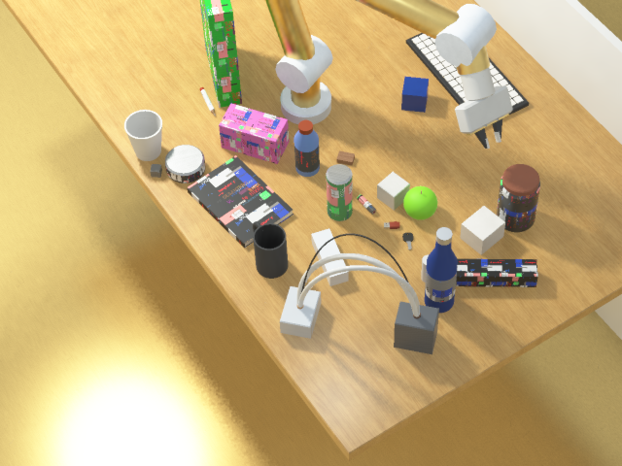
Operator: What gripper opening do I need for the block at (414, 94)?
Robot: 0.05 meters
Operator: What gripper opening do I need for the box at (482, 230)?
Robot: 0.08 meters
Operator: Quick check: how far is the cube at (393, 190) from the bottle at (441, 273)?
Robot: 0.30 meters
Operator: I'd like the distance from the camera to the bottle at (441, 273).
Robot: 2.88 meters
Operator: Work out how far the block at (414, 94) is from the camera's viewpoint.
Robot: 3.26 meters
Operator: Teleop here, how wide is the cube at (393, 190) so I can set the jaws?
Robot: 0.06 meters
